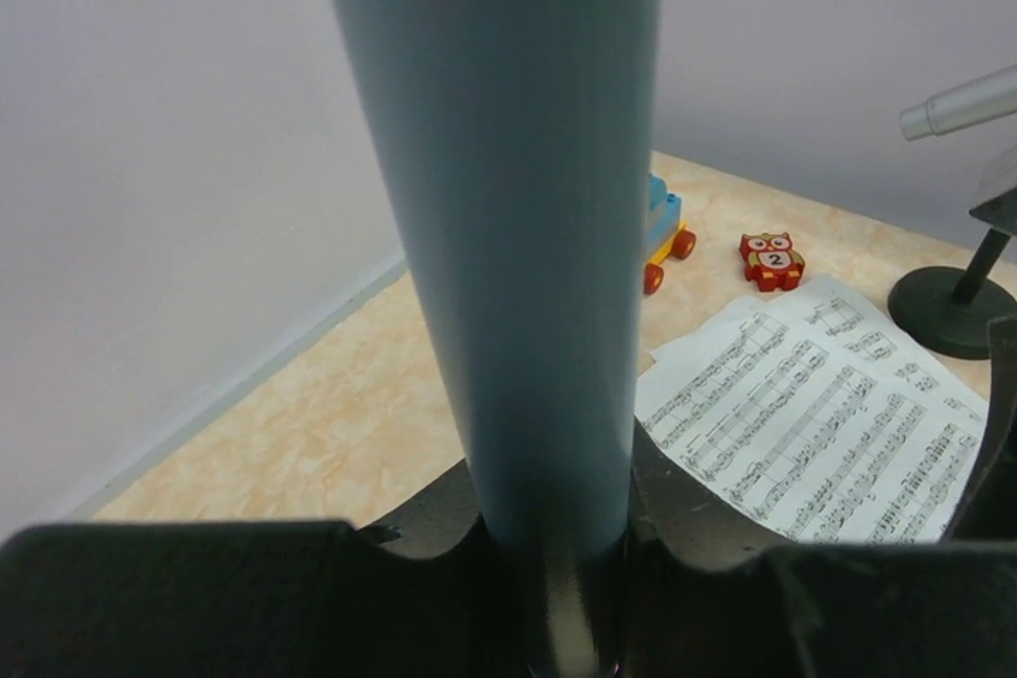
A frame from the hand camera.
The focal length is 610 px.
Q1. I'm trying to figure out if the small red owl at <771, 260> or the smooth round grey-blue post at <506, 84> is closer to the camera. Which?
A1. The smooth round grey-blue post

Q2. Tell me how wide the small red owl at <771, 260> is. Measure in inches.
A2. 2.3 in

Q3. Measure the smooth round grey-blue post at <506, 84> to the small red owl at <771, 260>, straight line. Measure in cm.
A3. 59.5 cm

